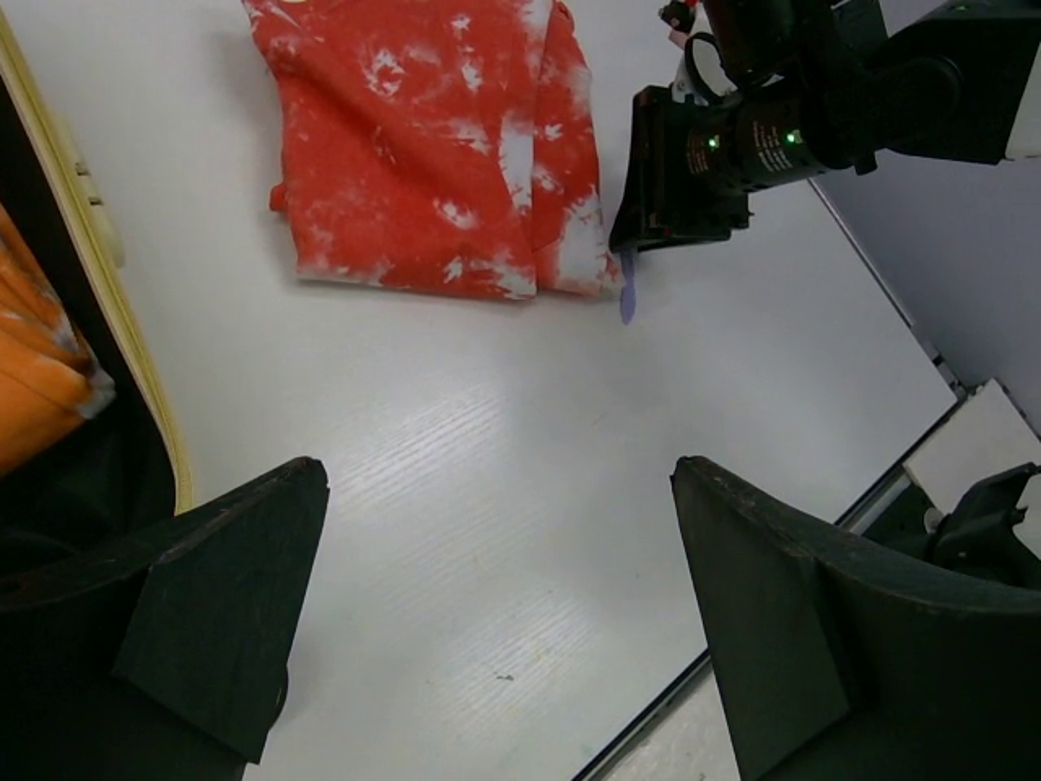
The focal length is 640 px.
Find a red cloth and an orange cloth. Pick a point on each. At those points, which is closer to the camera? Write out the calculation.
Red cloth: at (433, 147), depth ≈ 42.8 cm
Orange cloth: at (33, 375), depth ≈ 26.1 cm
Comparison: 26.1 < 42.8
Closer: orange cloth
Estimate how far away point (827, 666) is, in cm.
7.8
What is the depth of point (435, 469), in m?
0.402
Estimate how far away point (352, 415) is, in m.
0.393
